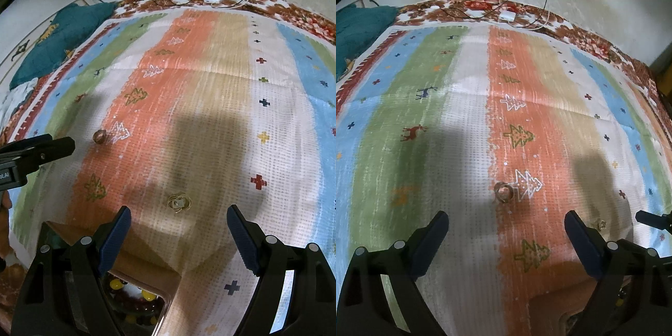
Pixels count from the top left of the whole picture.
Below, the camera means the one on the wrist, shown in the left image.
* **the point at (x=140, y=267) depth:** 5 inches.
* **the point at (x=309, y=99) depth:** 6 inches.
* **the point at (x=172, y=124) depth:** 8 inches.
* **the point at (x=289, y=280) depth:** 4 inches.
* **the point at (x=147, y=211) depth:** 7 inches.
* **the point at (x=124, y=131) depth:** 8 inches.
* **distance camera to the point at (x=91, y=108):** 10 inches.
